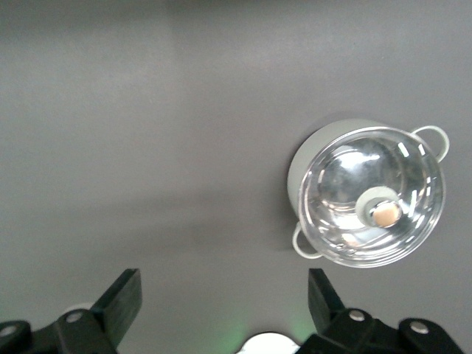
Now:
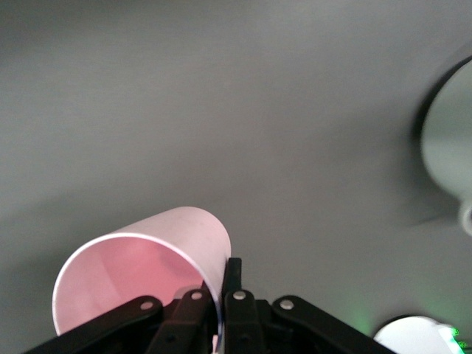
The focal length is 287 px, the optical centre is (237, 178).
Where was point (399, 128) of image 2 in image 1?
[274, 167]
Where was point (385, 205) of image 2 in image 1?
[260, 226]
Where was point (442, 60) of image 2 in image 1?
[308, 124]
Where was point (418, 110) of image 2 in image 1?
[290, 157]
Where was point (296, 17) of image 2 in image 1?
[207, 69]
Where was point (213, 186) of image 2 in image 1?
[126, 178]
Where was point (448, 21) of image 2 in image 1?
[313, 98]
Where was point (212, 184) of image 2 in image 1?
[125, 176]
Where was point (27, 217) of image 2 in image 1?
out of view
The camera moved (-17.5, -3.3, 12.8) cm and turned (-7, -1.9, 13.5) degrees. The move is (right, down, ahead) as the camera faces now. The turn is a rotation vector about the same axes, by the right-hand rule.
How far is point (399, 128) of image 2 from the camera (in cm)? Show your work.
Match in image 1: (274, 167)
Lens distortion: small
With the camera's turn undone = (274, 167) rotated by (7, 1.9, -13.5) degrees = (276, 122)
Shift in x = 276 − 399 = -123 px
Pixels from centre = 276 − 237 = 39 px
Depth = (focal length × move right − pixels from centre × move ahead) / shift = (287 × (-17.5) − 39 × 12.8) / (-123) = (-5022.5 − 499.2) / (-123) = -5521.7 / (-123) = 44.9 cm
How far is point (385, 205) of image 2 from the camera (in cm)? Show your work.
Match in image 1: (260, 226)
Lens distortion: small
With the camera's turn undone = (260, 226) rotated by (7, 1.9, -13.5) degrees = (276, 183)
Shift in x = 276 − 385 = -109 px
Pixels from centre = 276 − 237 = 39 px
Depth = (focal length × move right − pixels from centre × move ahead) / shift = (287 × (-17.5) − 39 × 12.8) / (-109) = (-5022.5 − 499.2) / (-109) = -5521.7 / (-109) = 50.7 cm
